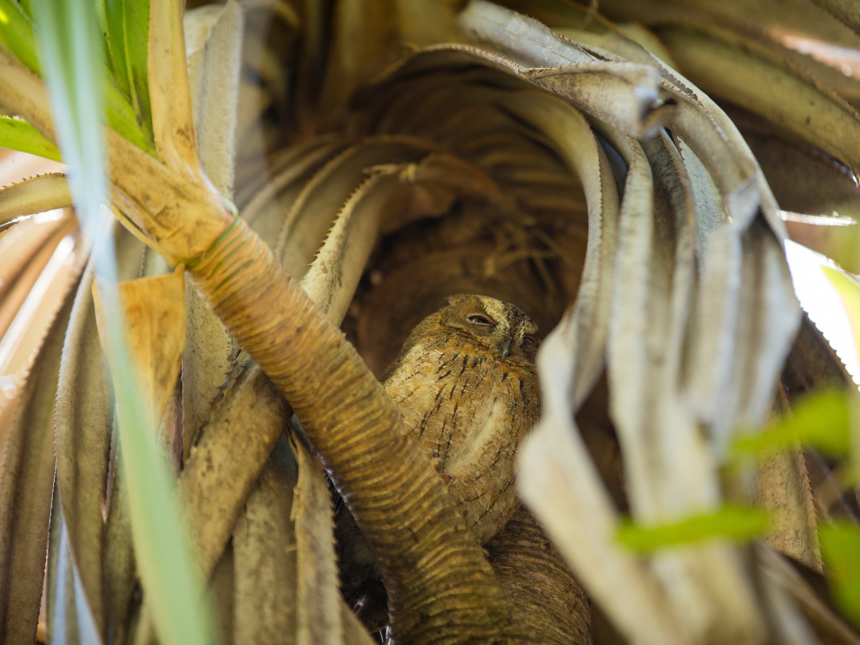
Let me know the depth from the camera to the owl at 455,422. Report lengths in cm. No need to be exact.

Roughly 48 centimeters

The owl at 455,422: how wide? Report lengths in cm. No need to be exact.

Roughly 8 centimeters

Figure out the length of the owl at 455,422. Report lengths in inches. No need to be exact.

Roughly 7 inches

